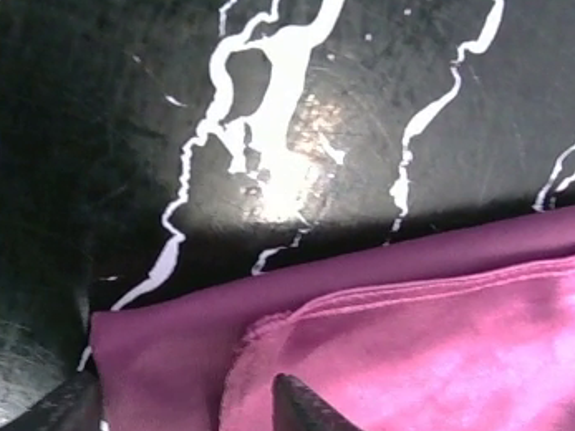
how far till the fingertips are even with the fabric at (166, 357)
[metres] 0.005 m
